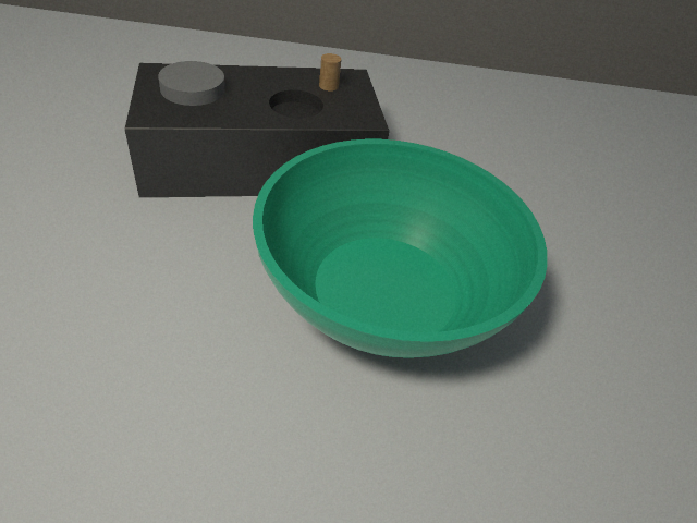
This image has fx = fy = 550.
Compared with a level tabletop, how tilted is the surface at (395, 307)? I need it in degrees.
0°
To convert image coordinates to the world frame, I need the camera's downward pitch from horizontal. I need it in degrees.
45°
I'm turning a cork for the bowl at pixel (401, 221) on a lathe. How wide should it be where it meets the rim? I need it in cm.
11.8 cm
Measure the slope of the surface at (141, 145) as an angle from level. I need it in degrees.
90°
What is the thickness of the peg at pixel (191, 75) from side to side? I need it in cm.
3.4 cm
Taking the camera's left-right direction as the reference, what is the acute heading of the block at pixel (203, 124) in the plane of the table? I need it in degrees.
9°
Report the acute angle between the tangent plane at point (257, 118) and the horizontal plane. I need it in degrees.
0°
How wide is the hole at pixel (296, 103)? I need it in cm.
2.9 cm
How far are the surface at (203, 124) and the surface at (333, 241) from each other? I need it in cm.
8.7 cm
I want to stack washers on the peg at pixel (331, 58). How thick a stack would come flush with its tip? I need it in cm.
1.7 cm
